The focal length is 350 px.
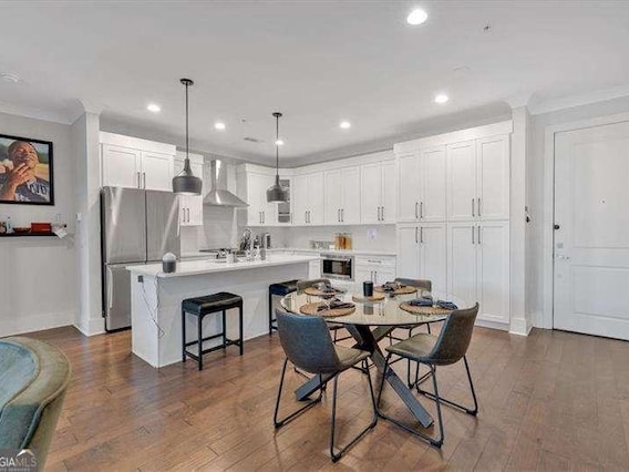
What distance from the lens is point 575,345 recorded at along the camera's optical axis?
11.8 ft

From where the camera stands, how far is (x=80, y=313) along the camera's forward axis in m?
4.54

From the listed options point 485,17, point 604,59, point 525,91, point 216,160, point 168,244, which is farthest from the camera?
point 216,160

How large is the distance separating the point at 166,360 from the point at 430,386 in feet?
7.83

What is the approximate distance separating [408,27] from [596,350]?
3567 millimetres

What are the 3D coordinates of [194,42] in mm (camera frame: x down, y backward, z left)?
(-1515, -2745, 939)

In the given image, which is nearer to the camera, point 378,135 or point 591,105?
point 591,105

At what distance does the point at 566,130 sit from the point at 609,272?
168cm

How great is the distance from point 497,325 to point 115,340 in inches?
179

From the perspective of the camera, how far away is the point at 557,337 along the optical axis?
12.6 ft

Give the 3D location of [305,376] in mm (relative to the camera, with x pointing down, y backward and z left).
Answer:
(1197, -2966, 77)

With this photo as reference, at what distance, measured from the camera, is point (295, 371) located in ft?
10.1

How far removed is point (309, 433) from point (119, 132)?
465cm

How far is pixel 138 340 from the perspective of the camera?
3529 millimetres

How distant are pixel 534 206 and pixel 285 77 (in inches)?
130

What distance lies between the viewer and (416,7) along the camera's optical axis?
2301mm

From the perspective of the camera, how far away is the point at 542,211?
13.6ft

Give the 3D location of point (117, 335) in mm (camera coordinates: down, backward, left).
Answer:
(1195, -4244, 2364)

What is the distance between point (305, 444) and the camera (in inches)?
81.1

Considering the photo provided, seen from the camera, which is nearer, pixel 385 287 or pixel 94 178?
pixel 385 287

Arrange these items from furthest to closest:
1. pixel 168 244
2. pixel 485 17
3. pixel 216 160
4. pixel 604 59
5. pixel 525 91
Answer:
pixel 216 160 → pixel 168 244 → pixel 525 91 → pixel 604 59 → pixel 485 17

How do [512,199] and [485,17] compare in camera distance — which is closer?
[485,17]

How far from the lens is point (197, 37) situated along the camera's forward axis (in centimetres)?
267
